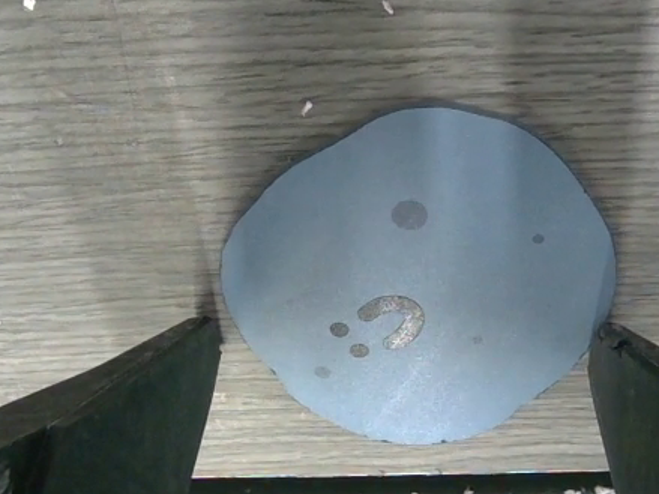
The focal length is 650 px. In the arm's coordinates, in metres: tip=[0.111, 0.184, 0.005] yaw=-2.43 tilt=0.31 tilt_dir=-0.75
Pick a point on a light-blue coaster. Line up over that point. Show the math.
Light-blue coaster: at (421, 272)
Going straight down, the gripper lands at: (399, 335)
Error right in the picture ≈ 0.005 m
Error up in the picture ≈ 0.020 m
Picture right, in the arm's axes = (cos(yaw), sin(yaw)) = (cos(-2.43), sin(-2.43)) = (-0.757, -0.653)
Picture up, in the arm's axes = (-sin(yaw), cos(yaw)) = (0.653, -0.757)
Move = error right * picture right + error up * picture up = 0.005 * (-0.757, -0.653) + 0.020 * (0.653, -0.757) = (0.009, -0.018) m
Goal = tip + move = (0.111, 0.184) + (0.009, -0.018) = (0.120, 0.166) m
Length of the move = sqrt(0.009^2 + (-0.018)^2) = 0.02012 m
Lined up to begin with (within 0.02 m)? 0.02012 >= 0.02, so no
